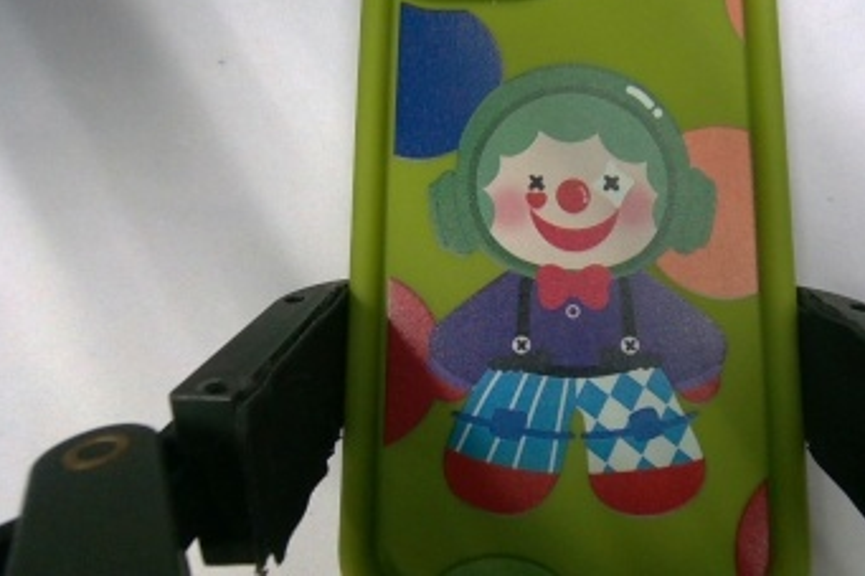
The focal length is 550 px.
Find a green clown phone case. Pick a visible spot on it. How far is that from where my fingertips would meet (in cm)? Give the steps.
Where the fingertips would meet: at (556, 303), depth: about 11.2 cm
Green clown phone case: at (574, 440), depth: about 8.1 cm
Forward = object depth - fingertip depth = 8.1 - 11.2 = -3.1 cm
Right of the fingertips: about 0.0 cm
Down from the fingertips: about 1.8 cm
Total distance = sqrt(forward^2 + right^2 + down^2) = sqrt((-3.1)^2 + 0.0^2 + 1.8^2) = 3.6 cm
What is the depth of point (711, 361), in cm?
8.2
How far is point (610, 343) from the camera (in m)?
0.083
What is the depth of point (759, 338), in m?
0.083
